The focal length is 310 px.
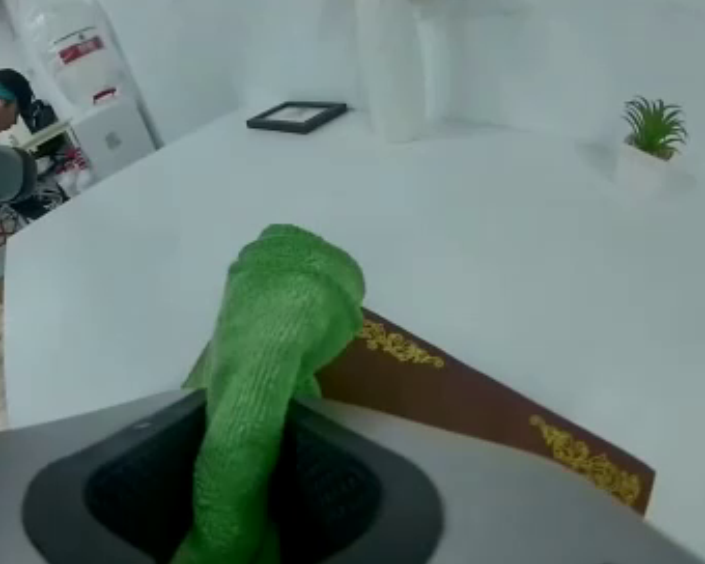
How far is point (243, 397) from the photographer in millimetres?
78

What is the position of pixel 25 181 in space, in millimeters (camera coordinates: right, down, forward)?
(-131, -39, 77)

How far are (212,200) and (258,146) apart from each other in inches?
6.26

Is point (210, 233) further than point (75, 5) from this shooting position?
No

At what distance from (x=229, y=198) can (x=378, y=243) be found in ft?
0.63

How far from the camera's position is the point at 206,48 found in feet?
1.89

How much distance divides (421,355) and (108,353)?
8.66 inches

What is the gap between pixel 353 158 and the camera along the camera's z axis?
0.38 m

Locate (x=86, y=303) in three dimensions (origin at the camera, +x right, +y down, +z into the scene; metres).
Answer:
(-0.248, 0.030, 0.227)

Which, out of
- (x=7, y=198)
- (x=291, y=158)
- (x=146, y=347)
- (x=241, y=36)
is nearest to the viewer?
(x=7, y=198)

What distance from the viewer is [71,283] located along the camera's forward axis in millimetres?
248

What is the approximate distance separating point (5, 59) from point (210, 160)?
4791mm

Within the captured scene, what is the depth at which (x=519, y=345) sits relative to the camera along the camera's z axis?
0.20 m

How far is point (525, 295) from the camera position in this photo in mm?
221

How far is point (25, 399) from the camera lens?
0.15 m

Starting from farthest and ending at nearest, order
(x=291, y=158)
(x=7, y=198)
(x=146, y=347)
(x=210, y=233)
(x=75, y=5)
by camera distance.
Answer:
(x=75, y=5)
(x=291, y=158)
(x=210, y=233)
(x=146, y=347)
(x=7, y=198)

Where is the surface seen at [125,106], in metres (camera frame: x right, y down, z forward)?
(-0.870, -0.705, 0.896)

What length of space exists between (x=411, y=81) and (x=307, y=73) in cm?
26.1

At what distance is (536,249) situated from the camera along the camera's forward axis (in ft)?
0.82

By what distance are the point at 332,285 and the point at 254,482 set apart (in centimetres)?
6.2

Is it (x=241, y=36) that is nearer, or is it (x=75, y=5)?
(x=241, y=36)

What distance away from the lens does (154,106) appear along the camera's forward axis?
2.967 ft
